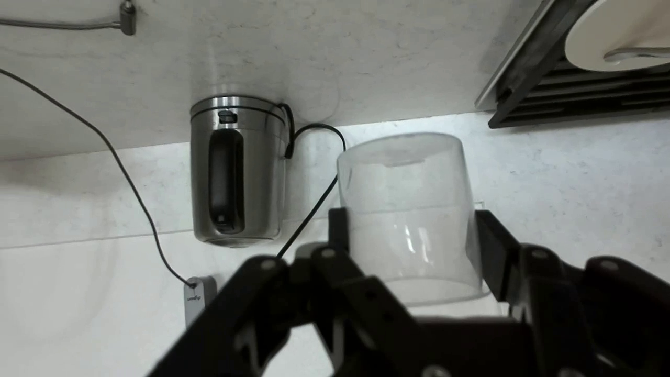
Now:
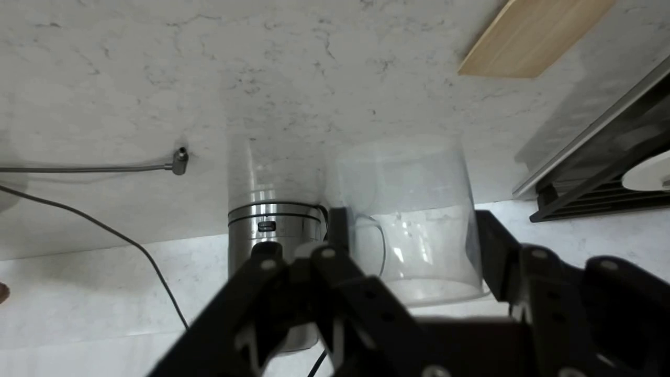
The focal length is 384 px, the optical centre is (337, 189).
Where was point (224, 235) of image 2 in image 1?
[188, 140]
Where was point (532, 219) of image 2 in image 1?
[490, 124]
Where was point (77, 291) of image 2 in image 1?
[40, 195]
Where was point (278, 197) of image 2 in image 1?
[241, 90]
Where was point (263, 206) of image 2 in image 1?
[224, 99]
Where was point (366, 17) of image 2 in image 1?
out of view
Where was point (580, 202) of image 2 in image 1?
[533, 99]
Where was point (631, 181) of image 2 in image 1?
[573, 49]
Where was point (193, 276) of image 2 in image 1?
[158, 182]
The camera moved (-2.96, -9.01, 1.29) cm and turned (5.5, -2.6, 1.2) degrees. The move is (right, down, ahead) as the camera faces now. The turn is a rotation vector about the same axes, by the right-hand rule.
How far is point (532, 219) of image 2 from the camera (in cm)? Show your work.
Match in image 1: (490, 124)
Lens distortion: small
Without the rotation = (490, 124) rotated by (-5.5, 2.6, -1.2) degrees = (508, 157)
Disparity in y = 157 - 219 = -62 px
Pixels from centre = 157 - 189 = -32 px
Depth = (focal length * move down - pixels from centre * move ahead) / disparity = (384 * (-9.01) - (-32) * 1.29) / (-62) = (-3459.84 - (-41.28)) / (-62) = -3418.56 / (-62) = 55.1 cm
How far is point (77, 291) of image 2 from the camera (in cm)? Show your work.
Match in image 1: (40, 195)
Lens distortion: small
Without the rotation = (40, 195) rotated by (-5.5, 2.6, -1.2) degrees = (66, 237)
Disparity in y = 237 - 291 = -54 px
Pixels from centre = 237 - 189 = 48 px
Depth = (focal length * move down - pixels from centre * move ahead) / disparity = (384 * (-9.01) - 48 * 1.29) / (-54) = (-3459.84 - 61.92) / (-54) = -3521.76 / (-54) = 65.2 cm
